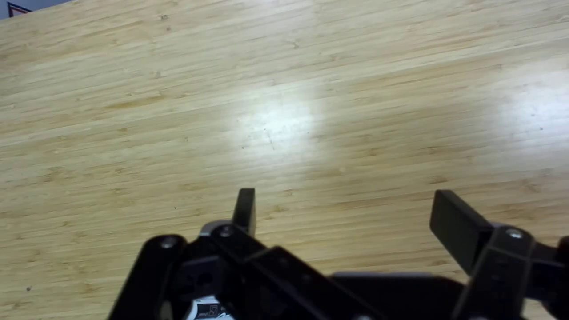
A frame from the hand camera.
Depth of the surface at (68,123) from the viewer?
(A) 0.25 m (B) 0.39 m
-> (B) 0.39 m
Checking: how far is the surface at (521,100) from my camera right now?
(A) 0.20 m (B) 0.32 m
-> (B) 0.32 m
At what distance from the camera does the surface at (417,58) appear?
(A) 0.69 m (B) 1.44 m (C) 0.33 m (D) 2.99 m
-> (C) 0.33 m
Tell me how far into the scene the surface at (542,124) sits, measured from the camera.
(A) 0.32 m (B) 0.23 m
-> (A) 0.32 m
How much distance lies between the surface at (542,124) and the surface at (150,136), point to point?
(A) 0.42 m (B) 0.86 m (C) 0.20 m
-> (A) 0.42 m
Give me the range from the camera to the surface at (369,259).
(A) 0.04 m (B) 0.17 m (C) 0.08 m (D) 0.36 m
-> (D) 0.36 m
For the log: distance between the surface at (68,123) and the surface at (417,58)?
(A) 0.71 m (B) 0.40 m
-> (B) 0.40 m
